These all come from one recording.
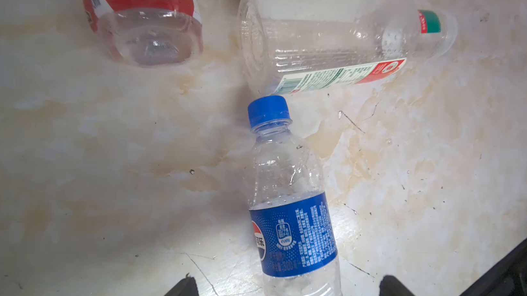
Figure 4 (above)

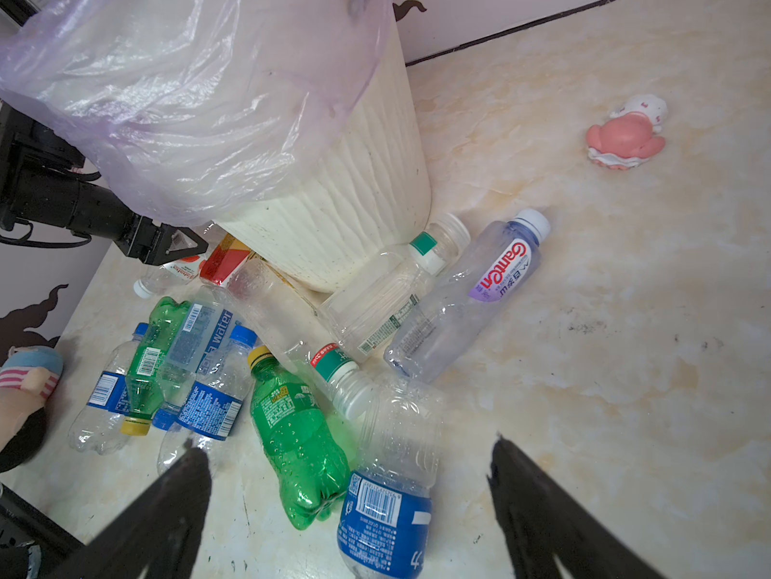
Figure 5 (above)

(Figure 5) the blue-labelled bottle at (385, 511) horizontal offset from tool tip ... Right 2.3 cm
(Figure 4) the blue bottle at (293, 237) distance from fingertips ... 4.0 cm
